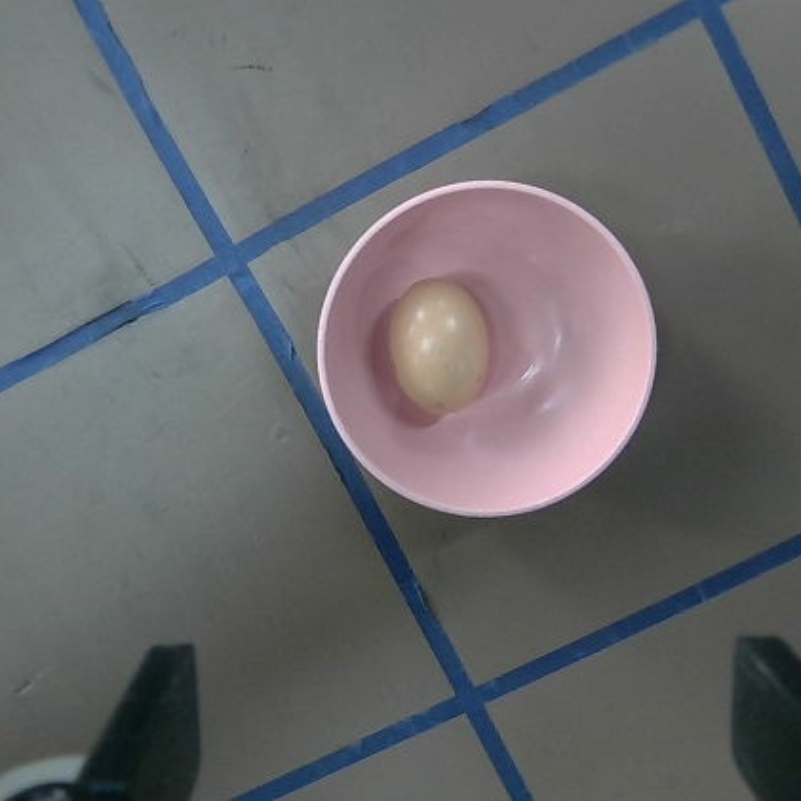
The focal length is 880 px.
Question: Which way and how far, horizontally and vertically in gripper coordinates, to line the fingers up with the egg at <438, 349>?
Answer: 0.8 centimeters right and 3.5 centimeters up.

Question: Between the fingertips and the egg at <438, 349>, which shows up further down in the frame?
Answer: The fingertips.

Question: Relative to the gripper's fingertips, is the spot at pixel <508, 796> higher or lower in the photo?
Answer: Lower.

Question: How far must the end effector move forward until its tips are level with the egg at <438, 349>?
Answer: 21.3 centimeters.

